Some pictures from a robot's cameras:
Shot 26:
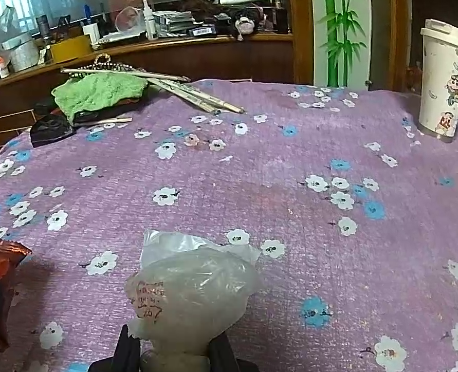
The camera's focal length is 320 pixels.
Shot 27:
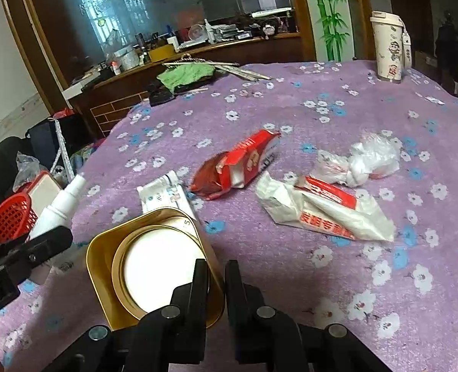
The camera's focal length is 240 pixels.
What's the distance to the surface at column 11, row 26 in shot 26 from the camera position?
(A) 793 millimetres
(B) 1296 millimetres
(A)

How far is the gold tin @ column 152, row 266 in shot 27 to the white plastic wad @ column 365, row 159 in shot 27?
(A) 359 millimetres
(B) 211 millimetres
(B)

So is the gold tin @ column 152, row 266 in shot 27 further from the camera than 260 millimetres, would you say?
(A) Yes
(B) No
(B)

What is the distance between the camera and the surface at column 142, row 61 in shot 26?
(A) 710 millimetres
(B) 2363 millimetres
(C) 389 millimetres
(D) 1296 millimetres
(A)

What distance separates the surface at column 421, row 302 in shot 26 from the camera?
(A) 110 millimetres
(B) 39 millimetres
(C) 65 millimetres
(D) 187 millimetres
(D)

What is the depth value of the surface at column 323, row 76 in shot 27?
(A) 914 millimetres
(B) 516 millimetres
(B)

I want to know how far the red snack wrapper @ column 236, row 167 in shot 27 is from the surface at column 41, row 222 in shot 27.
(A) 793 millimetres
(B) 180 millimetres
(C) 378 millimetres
(B)

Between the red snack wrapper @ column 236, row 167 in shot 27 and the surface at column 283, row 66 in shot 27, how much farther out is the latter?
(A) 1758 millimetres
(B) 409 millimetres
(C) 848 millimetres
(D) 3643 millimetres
(B)

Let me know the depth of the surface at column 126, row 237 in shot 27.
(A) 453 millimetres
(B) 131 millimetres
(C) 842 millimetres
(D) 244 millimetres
(B)

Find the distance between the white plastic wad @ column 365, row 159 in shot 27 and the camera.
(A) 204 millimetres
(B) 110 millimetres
(A)

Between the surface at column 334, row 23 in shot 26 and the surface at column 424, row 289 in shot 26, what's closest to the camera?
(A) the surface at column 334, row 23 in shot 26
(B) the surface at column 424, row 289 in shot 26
(B)

